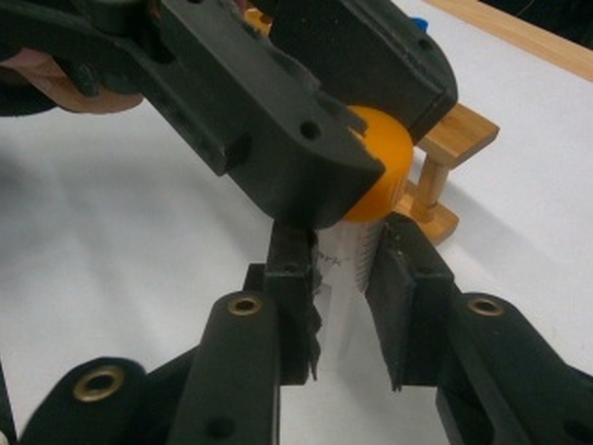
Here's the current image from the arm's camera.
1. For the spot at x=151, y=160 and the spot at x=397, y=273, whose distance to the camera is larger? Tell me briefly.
Farther: the spot at x=151, y=160
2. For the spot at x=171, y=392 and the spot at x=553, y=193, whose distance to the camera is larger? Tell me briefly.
Farther: the spot at x=553, y=193
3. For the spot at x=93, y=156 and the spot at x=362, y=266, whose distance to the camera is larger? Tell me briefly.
Farther: the spot at x=93, y=156
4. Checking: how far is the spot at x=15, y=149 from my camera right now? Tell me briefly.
The camera is 32.8 cm from the spot at x=15, y=149.
